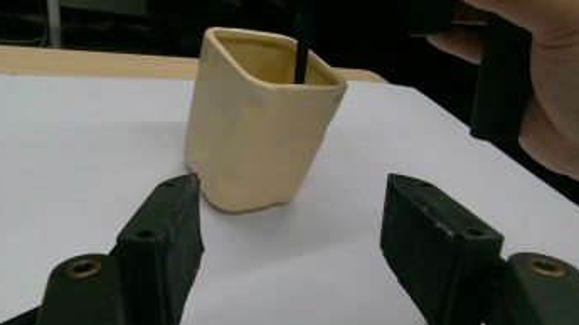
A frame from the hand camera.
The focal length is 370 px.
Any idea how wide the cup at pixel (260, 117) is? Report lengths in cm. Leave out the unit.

9.9

